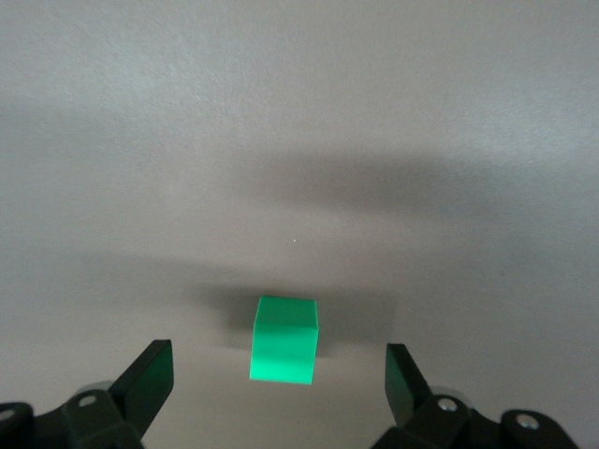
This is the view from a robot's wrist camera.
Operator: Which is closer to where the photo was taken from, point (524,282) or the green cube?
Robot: the green cube
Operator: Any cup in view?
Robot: No
